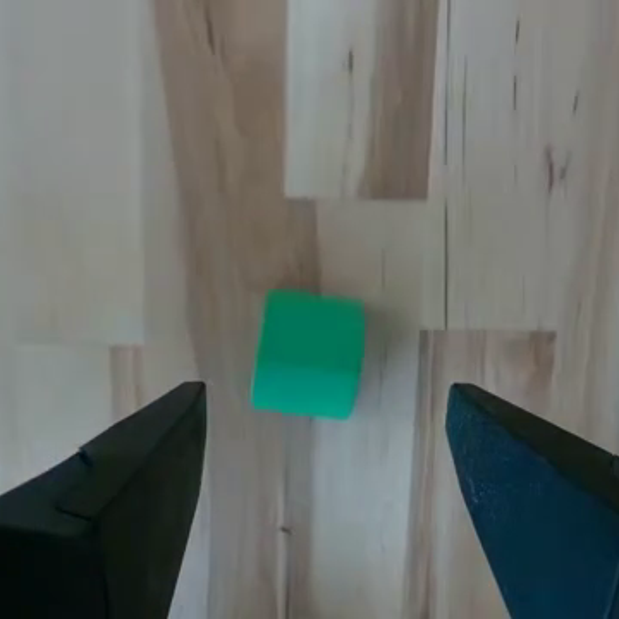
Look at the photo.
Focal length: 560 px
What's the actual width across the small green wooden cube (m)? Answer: I'd say 0.032 m.
